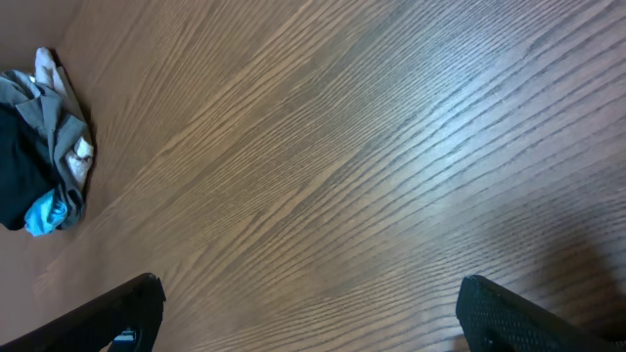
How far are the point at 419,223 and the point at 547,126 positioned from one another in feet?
0.398

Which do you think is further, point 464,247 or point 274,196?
point 274,196

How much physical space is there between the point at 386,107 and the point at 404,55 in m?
0.047

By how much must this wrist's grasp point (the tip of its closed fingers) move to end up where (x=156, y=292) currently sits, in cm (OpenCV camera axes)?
(-4.5, 0.0, -0.2)

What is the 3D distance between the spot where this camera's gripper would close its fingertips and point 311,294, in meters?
0.273

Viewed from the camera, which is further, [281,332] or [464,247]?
[281,332]

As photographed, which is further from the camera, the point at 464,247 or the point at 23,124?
the point at 23,124

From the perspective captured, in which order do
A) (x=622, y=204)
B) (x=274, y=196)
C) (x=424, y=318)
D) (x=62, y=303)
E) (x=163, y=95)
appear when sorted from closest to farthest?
1. (x=622, y=204)
2. (x=424, y=318)
3. (x=274, y=196)
4. (x=163, y=95)
5. (x=62, y=303)

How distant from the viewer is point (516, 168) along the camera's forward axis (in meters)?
0.240

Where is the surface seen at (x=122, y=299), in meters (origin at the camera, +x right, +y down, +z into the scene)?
(-0.045, 0.030, 0.075)

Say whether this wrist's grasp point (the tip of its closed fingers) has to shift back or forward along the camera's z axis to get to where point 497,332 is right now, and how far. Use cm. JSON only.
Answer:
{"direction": "back", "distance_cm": 1.7}

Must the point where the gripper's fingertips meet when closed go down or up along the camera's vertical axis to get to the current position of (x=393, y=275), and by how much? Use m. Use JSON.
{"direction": "down", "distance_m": 0.060}

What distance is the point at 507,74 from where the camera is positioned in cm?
24.0

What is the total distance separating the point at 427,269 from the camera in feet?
0.918

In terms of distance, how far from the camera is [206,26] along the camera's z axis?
1.361 ft

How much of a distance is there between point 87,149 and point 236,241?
0.375 meters

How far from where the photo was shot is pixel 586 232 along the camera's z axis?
0.220 metres

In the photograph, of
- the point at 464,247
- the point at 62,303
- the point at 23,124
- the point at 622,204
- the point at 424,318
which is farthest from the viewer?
the point at 62,303

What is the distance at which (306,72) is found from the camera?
33.6cm

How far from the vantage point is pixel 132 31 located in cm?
50.9

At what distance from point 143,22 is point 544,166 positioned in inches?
21.96

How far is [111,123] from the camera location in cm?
56.0

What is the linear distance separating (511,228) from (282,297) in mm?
250

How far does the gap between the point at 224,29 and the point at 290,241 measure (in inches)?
10.79

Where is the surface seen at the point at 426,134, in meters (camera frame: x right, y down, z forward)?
(0.101, -0.035, 0.274)

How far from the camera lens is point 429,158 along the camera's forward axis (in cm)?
27.4

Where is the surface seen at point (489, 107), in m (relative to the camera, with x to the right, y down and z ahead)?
(0.141, -0.053, 0.247)
